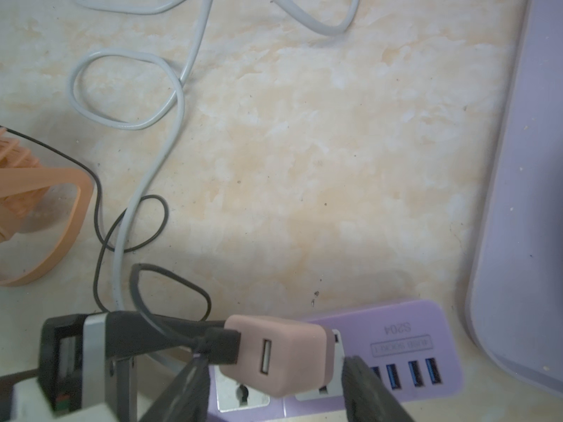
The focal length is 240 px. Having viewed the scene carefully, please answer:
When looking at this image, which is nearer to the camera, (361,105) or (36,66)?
(361,105)

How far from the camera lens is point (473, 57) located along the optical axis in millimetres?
217

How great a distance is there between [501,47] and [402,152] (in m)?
0.13

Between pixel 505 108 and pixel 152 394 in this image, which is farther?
pixel 505 108

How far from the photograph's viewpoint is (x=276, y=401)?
5.36 inches

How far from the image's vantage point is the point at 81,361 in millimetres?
109

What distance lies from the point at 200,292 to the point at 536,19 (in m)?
0.36

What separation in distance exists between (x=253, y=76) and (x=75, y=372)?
0.824 ft

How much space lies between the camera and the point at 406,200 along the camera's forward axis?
189mm

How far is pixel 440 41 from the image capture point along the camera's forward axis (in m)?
0.23

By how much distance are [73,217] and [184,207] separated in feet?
0.34

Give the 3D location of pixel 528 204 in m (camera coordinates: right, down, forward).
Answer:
(0.178, -0.004, 0.175)

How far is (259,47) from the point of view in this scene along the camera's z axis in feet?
0.83

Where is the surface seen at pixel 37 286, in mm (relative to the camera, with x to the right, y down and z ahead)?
(-224, 65, 208)

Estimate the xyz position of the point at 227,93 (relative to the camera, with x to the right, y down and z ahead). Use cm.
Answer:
(-5.5, -11.1, 24.3)

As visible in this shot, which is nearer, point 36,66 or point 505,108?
point 505,108

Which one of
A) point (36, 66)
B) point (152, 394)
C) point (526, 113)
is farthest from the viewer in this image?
point (36, 66)

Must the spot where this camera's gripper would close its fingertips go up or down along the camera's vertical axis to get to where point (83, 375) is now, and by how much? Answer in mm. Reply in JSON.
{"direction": "down", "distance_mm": 19}

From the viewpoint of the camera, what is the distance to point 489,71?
211 mm

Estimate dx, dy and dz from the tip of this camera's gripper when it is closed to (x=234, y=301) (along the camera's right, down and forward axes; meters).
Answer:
(-0.035, 0.013, 0.091)

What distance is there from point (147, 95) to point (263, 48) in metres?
0.13

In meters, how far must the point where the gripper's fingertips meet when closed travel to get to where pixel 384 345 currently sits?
0.08

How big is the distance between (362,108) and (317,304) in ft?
0.53

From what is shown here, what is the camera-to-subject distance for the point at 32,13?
1.069 feet

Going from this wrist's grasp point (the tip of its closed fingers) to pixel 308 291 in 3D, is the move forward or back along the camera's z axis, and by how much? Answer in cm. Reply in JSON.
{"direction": "forward", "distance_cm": 8.6}

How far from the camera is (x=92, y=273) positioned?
20.6cm

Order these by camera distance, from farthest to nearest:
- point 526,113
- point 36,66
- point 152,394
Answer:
point 36,66, point 526,113, point 152,394
